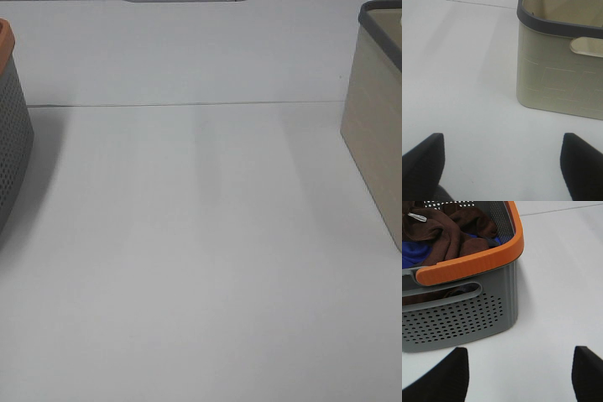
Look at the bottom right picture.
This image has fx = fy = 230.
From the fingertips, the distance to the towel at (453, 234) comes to 38.8 cm.
